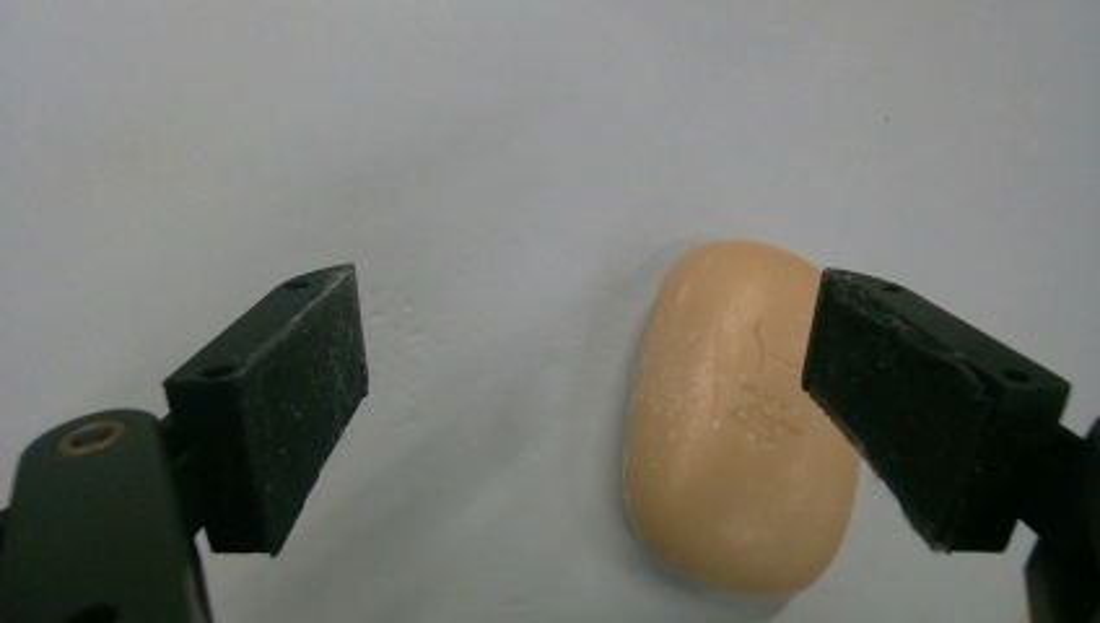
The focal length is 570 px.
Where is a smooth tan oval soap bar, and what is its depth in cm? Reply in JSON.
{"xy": [743, 463], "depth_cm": 12.8}
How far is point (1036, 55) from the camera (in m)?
0.243
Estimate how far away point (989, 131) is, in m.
0.222
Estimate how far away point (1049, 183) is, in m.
0.214
